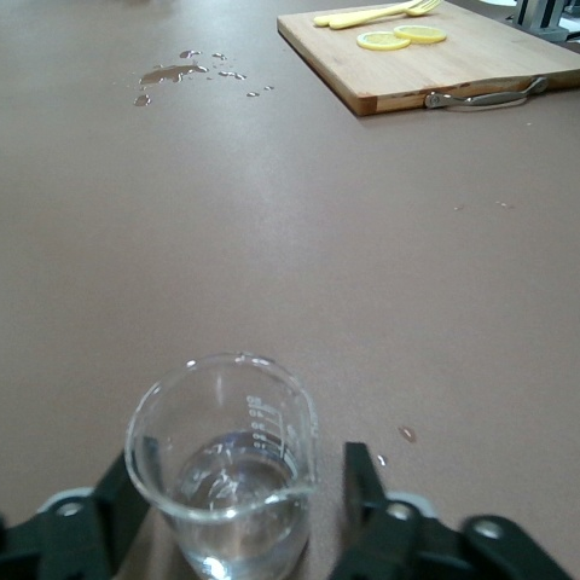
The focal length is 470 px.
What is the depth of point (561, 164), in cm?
32.3
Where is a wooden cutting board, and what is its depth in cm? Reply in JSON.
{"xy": [487, 57], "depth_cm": 45.4}
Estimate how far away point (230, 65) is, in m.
0.53
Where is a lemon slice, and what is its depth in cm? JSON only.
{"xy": [373, 41], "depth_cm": 49.9}
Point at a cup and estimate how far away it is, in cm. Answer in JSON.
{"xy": [221, 438], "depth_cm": 14.8}
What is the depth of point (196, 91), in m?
0.47
